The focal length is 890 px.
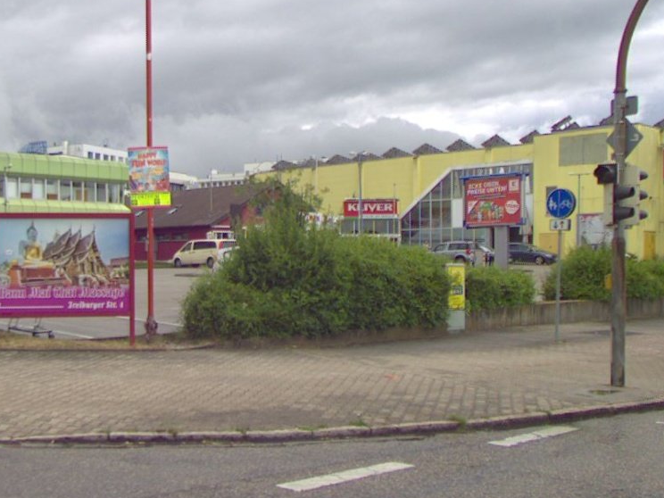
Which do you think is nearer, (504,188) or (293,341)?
(293,341)

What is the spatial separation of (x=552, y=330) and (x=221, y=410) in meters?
12.8

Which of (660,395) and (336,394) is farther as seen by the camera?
(660,395)

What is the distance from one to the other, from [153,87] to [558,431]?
864 cm

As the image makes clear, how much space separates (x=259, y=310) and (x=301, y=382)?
13.5 ft

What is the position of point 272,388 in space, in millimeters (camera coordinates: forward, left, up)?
(11062, 753, -1680)

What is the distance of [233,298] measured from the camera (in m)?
15.3

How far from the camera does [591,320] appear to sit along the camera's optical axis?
80.8 ft

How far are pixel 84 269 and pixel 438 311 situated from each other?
7991 millimetres

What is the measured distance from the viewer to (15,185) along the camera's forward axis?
6118 centimetres

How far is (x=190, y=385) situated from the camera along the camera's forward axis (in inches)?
433

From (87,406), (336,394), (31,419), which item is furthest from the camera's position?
(336,394)

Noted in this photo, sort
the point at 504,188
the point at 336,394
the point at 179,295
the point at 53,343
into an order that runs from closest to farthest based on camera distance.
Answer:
1. the point at 336,394
2. the point at 53,343
3. the point at 179,295
4. the point at 504,188

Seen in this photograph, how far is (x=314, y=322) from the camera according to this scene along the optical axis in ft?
53.3

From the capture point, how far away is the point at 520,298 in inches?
890

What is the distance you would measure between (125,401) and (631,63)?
8.24m

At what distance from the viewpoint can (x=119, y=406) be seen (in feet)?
31.2

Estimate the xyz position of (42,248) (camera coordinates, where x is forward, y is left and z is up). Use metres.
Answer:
(13.93, 4.72, 0.01)

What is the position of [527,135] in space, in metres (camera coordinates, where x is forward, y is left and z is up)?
(80.71, -16.43, 9.40)

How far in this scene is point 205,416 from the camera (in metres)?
9.16

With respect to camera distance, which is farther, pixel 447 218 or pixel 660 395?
pixel 447 218

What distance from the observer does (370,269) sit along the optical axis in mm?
17469

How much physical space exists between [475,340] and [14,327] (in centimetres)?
889
